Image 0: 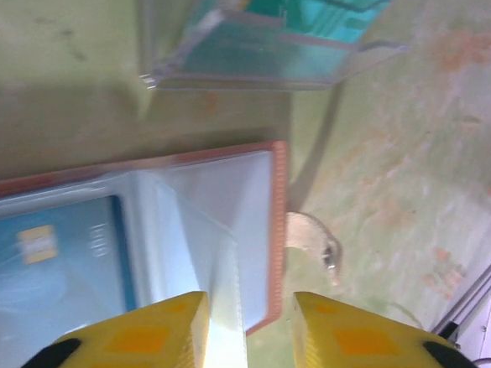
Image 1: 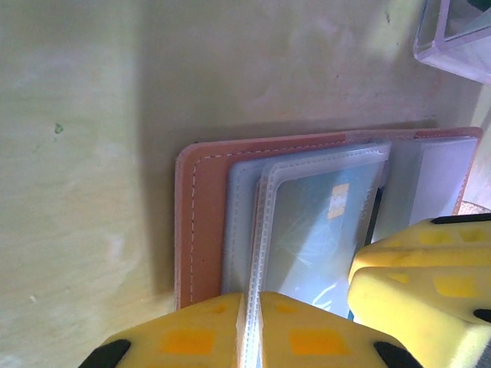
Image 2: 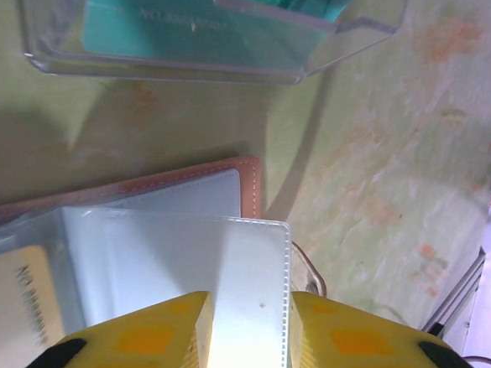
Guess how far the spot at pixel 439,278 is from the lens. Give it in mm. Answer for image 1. Around 94 millimetres.
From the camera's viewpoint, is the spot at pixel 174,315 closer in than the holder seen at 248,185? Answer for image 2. Yes.
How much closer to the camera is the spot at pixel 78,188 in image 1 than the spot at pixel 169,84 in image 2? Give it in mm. 47 millimetres.
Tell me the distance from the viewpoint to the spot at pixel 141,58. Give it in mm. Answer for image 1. Around 64 millimetres.
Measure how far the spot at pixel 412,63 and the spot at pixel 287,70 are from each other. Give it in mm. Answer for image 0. Around 139 millimetres.
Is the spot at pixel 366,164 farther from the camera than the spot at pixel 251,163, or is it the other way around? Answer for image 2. The spot at pixel 366,164.
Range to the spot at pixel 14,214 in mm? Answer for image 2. Around 86 millimetres.
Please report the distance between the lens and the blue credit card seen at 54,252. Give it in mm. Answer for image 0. Around 101 millimetres.
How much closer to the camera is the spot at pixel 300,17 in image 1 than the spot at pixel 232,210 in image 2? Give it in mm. 42 millimetres.
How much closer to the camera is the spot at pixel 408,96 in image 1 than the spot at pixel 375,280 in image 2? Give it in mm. 142 millimetres.
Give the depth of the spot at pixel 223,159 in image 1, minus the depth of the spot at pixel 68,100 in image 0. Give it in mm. -29 millimetres.
